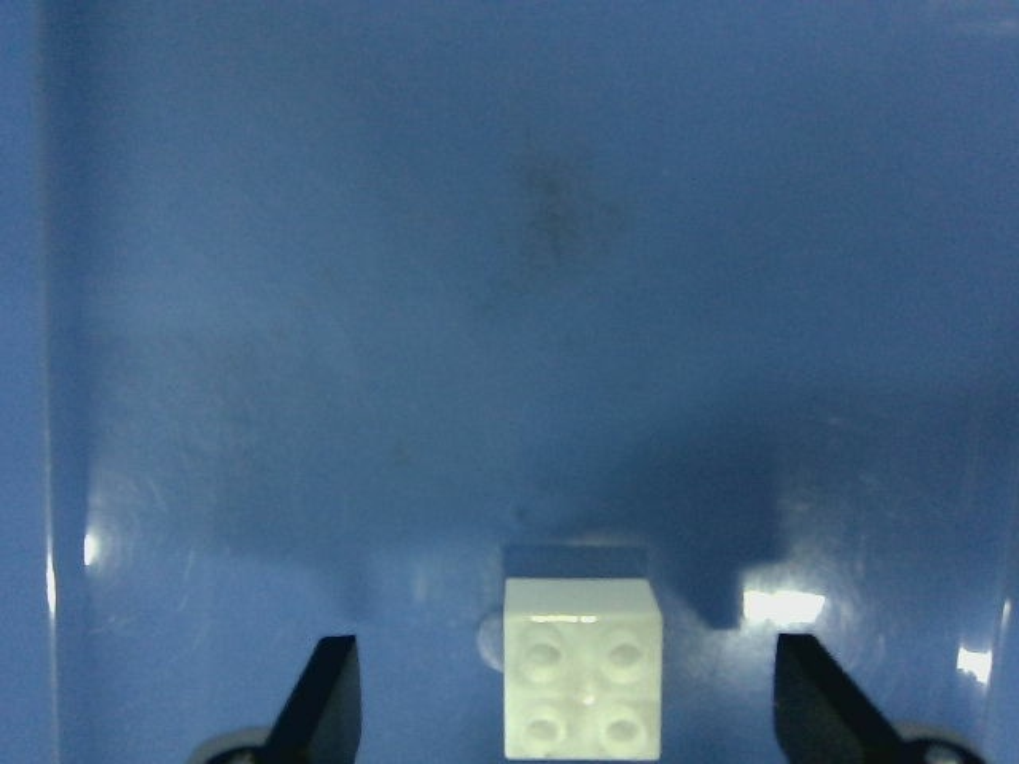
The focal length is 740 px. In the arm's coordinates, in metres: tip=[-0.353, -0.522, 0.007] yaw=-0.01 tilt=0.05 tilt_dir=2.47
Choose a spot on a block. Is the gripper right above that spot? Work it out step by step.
Block: at (581, 637)
Where the gripper would land: (570, 649)
Error right in the image ~ 0.002 m
Error up in the image ~ 0.006 m
Image right, in the arm's axes = (cos(yaw), sin(yaw)) = (cos(-0.01), sin(-0.01)) = (1.000, -0.010)
Image up, in the arm's axes = (-sin(yaw), cos(yaw)) = (0.010, 1.000)
Move = error right * image right + error up * image up = 0.002 * (1.000, -0.010) + 0.006 * (0.010, 1.000) = (0.002, 0.006) m
Target = tip + move = (-0.353, -0.522) + (0.002, 0.006) = (-0.351, -0.516) m
Distance to move = sqrt(0.002**2 + 0.006**2) = 0.006 m
Lined up (within 0.02 m)? 0.006 < 0.02, so yes
